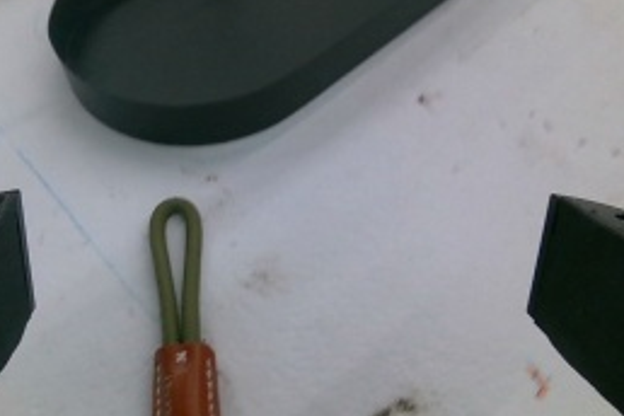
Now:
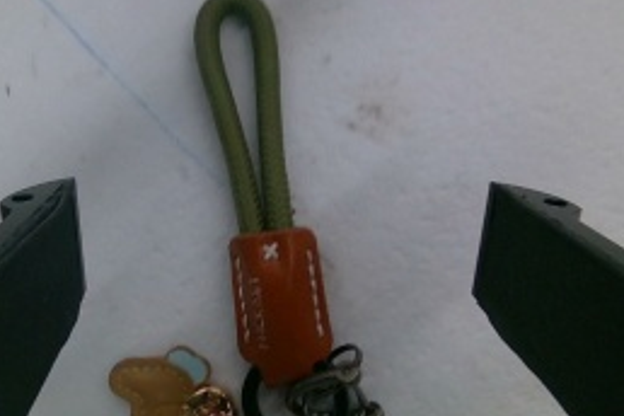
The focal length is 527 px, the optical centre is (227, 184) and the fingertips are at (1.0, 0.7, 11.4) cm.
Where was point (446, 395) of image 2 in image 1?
out of view
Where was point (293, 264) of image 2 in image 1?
[197, 368]
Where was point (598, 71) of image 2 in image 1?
[405, 259]
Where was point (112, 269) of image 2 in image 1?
[65, 378]
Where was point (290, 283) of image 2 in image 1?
[192, 380]
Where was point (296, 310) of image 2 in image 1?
[194, 400]
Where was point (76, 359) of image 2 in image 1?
out of view
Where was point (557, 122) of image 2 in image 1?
[381, 289]
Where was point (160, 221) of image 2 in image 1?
[108, 344]
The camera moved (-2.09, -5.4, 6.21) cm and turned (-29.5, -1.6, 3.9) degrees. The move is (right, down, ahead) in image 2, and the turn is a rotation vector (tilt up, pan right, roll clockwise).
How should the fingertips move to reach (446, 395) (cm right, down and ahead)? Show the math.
In image 1: out of view, so can't triangulate
Depth by eye ≈ 13.6 cm
Right of the camera = (x - centre x) · depth / focal length = (446 - 227) · 13.6 / 527 = 5.7 cm
Down from the camera = (y - centre y) · depth / focal length = (395 - 184) · 13.6 / 527 = 5.4 cm
Offset = (right, down, depth) - fingertips = (5.7, 5.4, 13.6) - (1.0, 0.7, 11.4) = (4.7, 4.7, 2.2) cm
Is that point where the fingertips would close? no
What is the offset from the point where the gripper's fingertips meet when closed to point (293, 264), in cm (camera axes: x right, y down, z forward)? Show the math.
In image 1: (197, 368)
Lens distortion: small
With the camera's turn undone = (197, 368) rotated by (29.5, 1.6, -3.9) degrees = (216, 90)
Parallax in y = 90 - 264 = -174 px
Pixels from centre = 90 - 184 = -94 px
Depth = (focal length · move down - pixels from centre · move ahead) / parallax = (527 · (-5.4) - (-94) · 6.21) / (-174) = (-2845.8 - (-583.74)) / (-174) = -2262.06 / (-174) = 13.0 cm
Right of the camera = (x - centre x) · depth / focal length = (293 - 227) · 13.0 / 527 = 1.6 cm
Down from the camera = (y - centre y) · depth / focal length = (264 - 184) · 13.0 / 527 = 2.0 cm
Offset = (right, down, depth) - fingertips = (1.6, 2.0, 13.0) - (1.0, 0.7, 11.4) = (0.6, 1.3, 1.6) cm
Is that point where the fingertips would close? maybe
